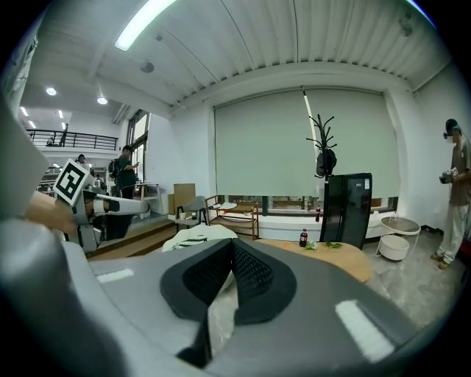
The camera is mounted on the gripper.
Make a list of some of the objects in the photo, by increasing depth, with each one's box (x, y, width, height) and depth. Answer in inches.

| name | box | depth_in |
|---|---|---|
| green leafy vegetable | [305, 242, 13, 8] | 27.8 |
| dark soda bottle | [300, 229, 8, 18] | 29.8 |
| black backpack | [316, 149, 21, 28] | 35.8 |
| black coat rack | [302, 87, 35, 95] | 37.2 |
| gray chair | [175, 196, 33, 37] | 73.4 |
| cardboard box | [174, 183, 22, 33] | 84.5 |
| cardboard box | [168, 194, 8, 21] | 90.3 |

